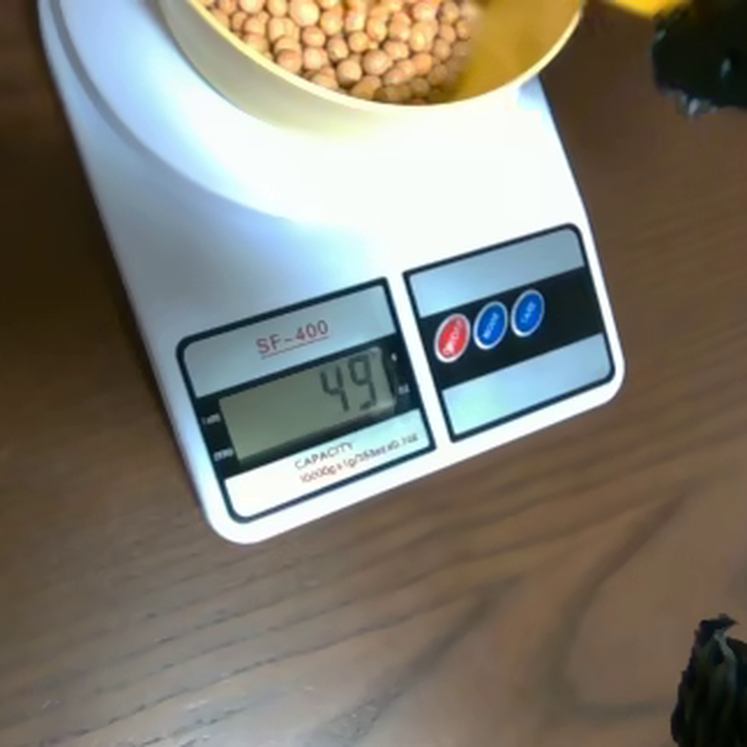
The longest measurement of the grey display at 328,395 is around 5 centimeters.
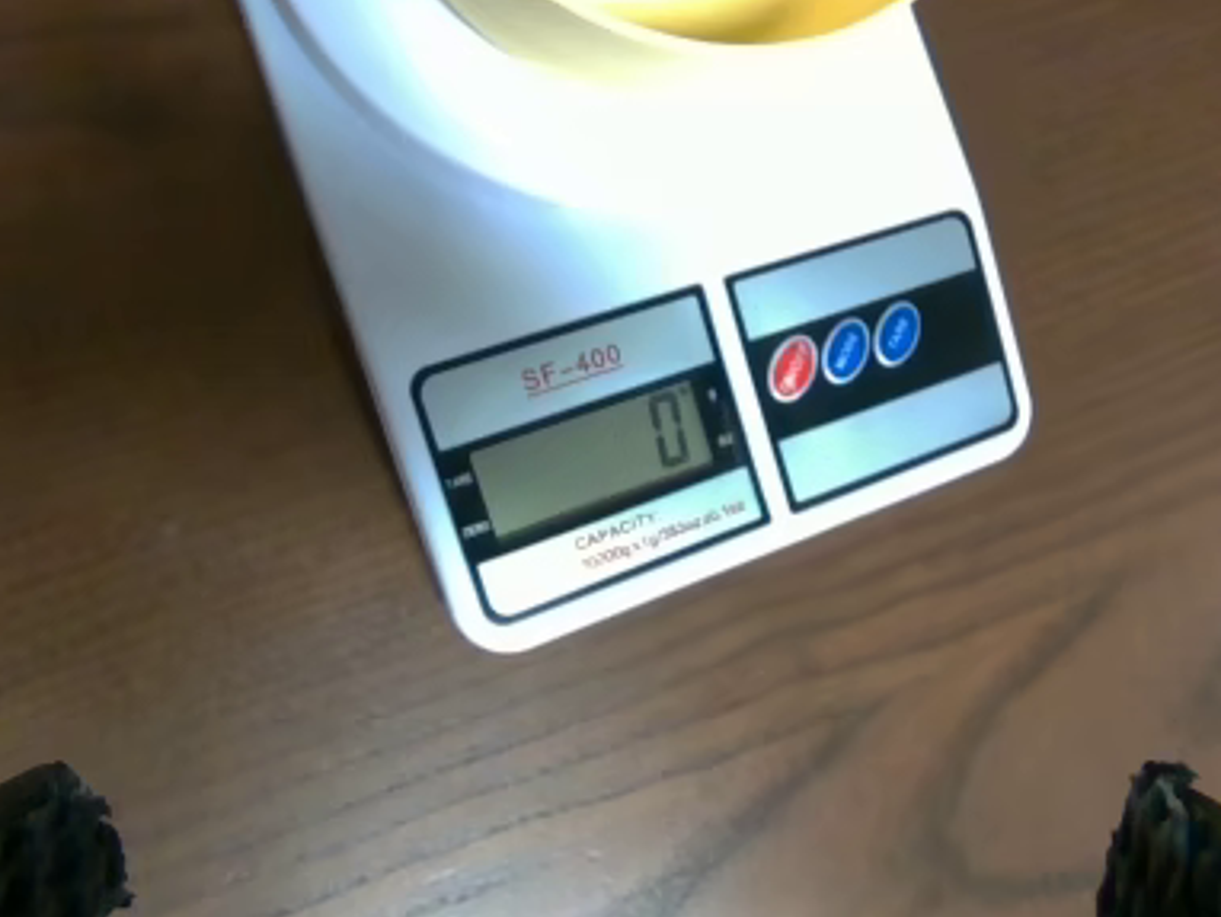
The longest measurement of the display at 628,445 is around 5 centimeters.
